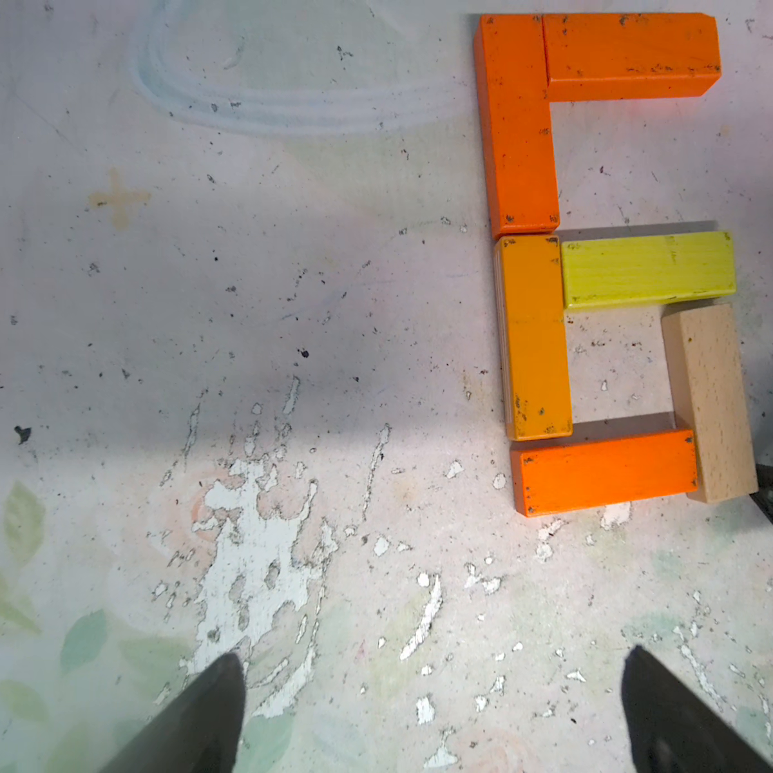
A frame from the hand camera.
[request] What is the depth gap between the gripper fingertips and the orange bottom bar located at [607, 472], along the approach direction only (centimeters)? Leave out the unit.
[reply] 10.9
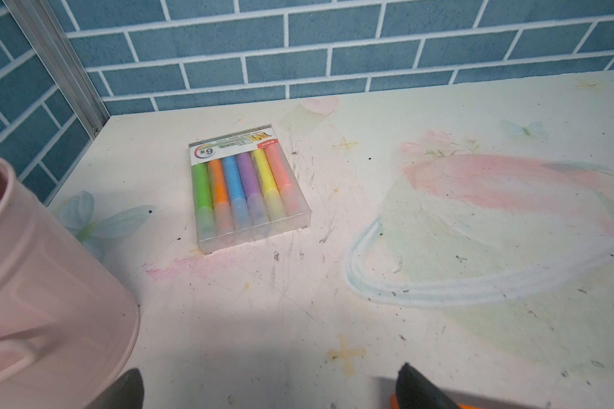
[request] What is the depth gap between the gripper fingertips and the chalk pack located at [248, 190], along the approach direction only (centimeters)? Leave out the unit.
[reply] 17.3
